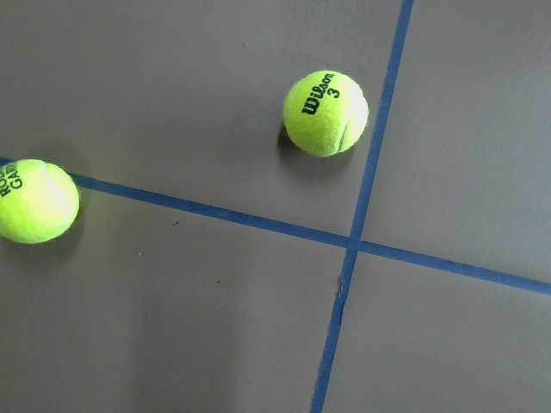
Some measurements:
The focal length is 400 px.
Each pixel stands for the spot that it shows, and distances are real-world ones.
Could you work out the distance between the spot at pixel (34, 238) and the spot at pixel (475, 351)? Straight-line distance, the spot at pixel (34, 238) to the spot at pixel (475, 351): 0.384 meters.
Report the depth difference of the spot at pixel (448, 33) with respect to the spot at pixel (34, 238). The spot at pixel (448, 33) is farther from the camera than the spot at pixel (34, 238) by 0.056 meters.
Q: distance between the spot at pixel (448, 33) and the spot at pixel (268, 153)? Measured in 3D, the distance from the spot at pixel (448, 33) to the spot at pixel (268, 153) is 0.202 meters.
Estimate the camera's range to the spot at pixel (268, 153). The range from the camera to the spot at pixel (268, 153) is 0.362 meters.
Compute the norm of the vector from the spot at pixel (25, 224) to the spot at pixel (150, 293). As the crow flies, the spot at pixel (25, 224) to the spot at pixel (150, 293) is 0.114 meters.
